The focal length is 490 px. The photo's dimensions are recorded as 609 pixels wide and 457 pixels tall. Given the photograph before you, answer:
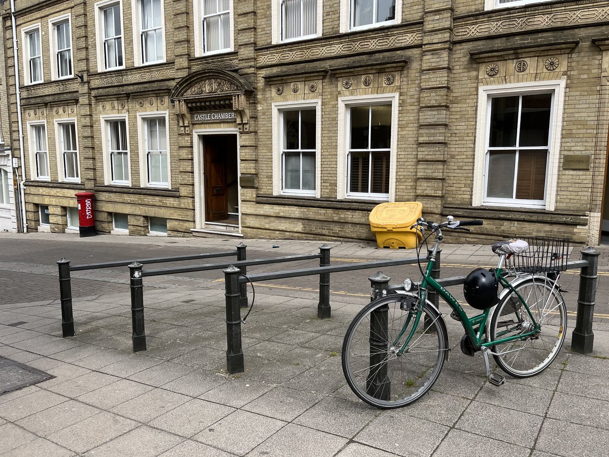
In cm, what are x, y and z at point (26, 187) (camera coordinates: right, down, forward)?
(-1302, -194, 2275)

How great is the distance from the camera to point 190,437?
11.2 ft

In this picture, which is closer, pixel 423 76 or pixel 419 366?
pixel 419 366

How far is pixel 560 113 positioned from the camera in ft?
33.0

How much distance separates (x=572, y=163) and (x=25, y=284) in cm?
1178

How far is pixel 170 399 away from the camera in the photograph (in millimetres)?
4035

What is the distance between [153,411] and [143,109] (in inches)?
598

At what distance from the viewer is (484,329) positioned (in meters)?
4.05

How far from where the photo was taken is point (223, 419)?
3.64 meters

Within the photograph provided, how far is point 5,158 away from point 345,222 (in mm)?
19128

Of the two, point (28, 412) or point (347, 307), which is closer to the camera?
point (28, 412)

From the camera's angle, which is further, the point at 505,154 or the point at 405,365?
the point at 505,154

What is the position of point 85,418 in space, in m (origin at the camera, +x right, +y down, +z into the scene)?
(-1.70, 1.47, 3.77)

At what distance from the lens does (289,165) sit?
14.3 m

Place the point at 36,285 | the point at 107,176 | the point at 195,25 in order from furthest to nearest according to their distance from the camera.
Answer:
the point at 107,176, the point at 195,25, the point at 36,285

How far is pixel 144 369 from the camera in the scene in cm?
473

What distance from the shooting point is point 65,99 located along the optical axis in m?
19.9

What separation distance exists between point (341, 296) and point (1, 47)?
23.2 m

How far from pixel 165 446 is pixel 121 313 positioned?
13.6 feet

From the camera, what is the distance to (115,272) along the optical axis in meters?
11.4

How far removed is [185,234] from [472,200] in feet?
32.0

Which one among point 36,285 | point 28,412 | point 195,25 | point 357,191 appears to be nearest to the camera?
point 28,412

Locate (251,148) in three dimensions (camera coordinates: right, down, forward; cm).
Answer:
(-157, -239, 1453)
